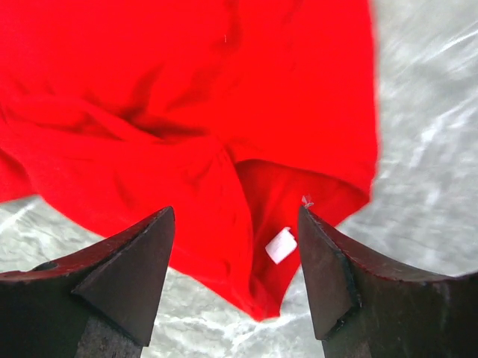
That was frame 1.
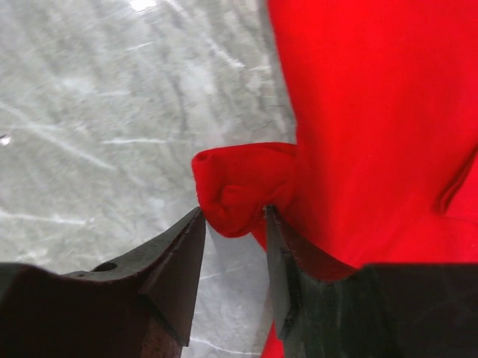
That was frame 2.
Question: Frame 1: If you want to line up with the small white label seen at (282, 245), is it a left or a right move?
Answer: right

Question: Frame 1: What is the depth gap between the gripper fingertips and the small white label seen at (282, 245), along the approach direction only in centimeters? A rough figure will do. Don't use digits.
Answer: four centimetres

